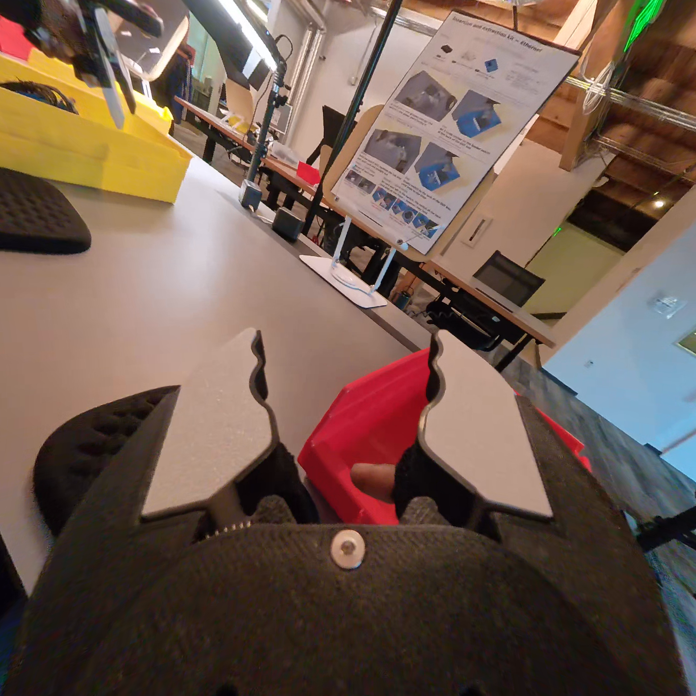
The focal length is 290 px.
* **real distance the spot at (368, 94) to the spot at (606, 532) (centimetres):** 615.0
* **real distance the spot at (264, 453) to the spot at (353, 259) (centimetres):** 400.8
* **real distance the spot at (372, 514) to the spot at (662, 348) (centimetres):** 501.4
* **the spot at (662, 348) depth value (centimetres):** 351.4
